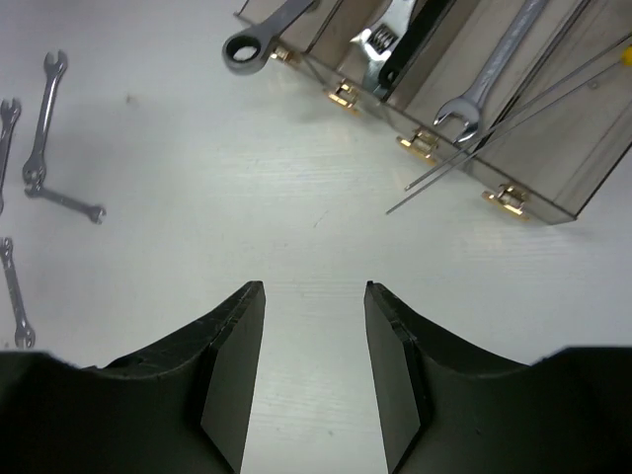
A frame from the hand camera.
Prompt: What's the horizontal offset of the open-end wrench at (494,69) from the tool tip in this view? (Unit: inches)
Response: Right by 6.0 inches

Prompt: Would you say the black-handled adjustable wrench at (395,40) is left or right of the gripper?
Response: Right

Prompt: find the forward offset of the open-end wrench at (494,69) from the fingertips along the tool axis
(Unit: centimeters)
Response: 23.8 centimeters

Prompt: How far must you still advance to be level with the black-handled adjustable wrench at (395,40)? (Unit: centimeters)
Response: 26.2 centimeters

